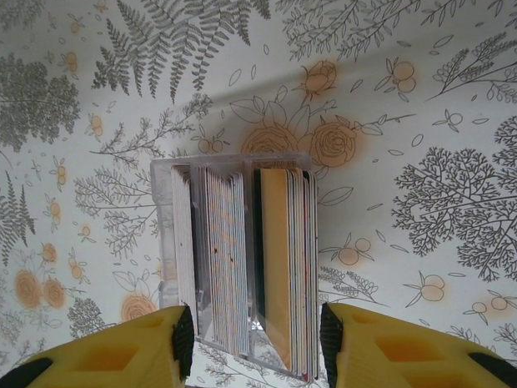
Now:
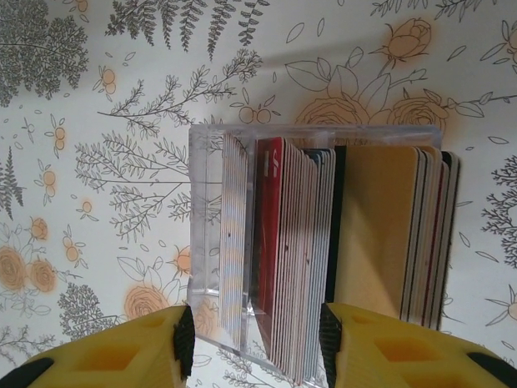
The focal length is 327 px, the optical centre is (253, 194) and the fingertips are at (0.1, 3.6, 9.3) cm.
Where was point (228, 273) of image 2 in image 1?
[183, 276]
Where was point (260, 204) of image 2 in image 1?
[201, 218]
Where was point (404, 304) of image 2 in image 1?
[291, 285]
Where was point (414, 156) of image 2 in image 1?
[285, 175]
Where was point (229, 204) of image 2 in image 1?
[179, 221]
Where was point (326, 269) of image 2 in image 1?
[245, 265]
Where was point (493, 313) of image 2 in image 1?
[410, 296]
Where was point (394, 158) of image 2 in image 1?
[276, 177]
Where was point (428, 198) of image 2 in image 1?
[297, 206]
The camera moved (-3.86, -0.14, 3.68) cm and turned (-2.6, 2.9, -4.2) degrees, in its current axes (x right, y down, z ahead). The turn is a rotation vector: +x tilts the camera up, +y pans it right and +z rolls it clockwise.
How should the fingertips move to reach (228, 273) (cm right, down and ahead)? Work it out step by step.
In image 1: (183, 276)
Lens distortion: small
With the camera's turn undone = (183, 276) rotated by (2.6, -2.9, 4.2) degrees = (161, 255)
Shift in x = 161 − 228 = -67 px
Pixels from centre = 161 − 253 = -92 px
Depth = (focal length × move right − pixels from centre × move ahead) / shift = (327 × (-3.86) − (-92) × 3.68) / (-67) = (-1262.22 − (-338.56)) / (-67) = -923.66 / (-67) = 13.8 cm
Right of the camera = (x − centre x) × depth / focal length = (228 − 253) × 13.8 / 327 = -1.1 cm
Down from the camera = (y − centre y) × depth / focal length = (273 − 194) × 13.8 / 327 = 3.3 cm
Offset = (right, down, depth) − fingertips = (-1.1, 3.3, 13.8) − (0.1, 3.6, 9.3) = (-1.2, -0.3, 4.5) cm
Would the fingertips close on that exact spot? no
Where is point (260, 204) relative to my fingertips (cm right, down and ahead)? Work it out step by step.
In image 1: (201, 218)
Lens distortion: small
With the camera's turn undone = (201, 218) rotated by (2.6, -2.9, 4.2) degrees = (183, 199)
Shift in x = 183 − 260 = -77 px
Pixels from centre = 183 − 253 = -70 px
Depth = (focal length × move right − pixels from centre × move ahead) / shift = (327 × (-3.86) − (-70) × 3.68) / (-77) = (-1262.22 − (-257.6)) / (-77) = -1004.62 / (-77) = 13.0 cm
Right of the camera = (x − centre x) × depth / focal length = (260 − 253) × 13.0 / 327 = 0.3 cm
Down from the camera = (y − centre y) × depth / focal length = (204 − 194) × 13.0 / 327 = 0.4 cm
Offset = (right, down, depth) − fingertips = (0.3, 0.4, 13.0) − (0.1, 3.6, 9.3) = (0.2, -3.2, 3.7) cm
Would the fingertips close on that exact spot? no
